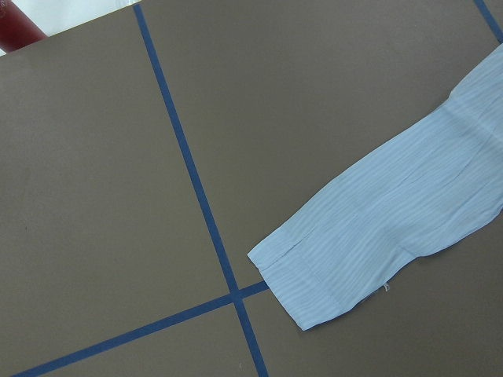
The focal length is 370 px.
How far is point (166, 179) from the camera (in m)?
0.429
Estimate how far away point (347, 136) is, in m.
0.422
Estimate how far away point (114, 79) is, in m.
0.462
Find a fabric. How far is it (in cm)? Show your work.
Pixel: (427, 188)
Edges: (373, 151), (448, 245)
Size in the image = √((448 − 373)² + (245 − 151)²) = 120 px
Physical size ≈ 12.7 cm
Depth = focal length × physical size / size in the image = 370 × 12.7 / 120 = 39.2 cm
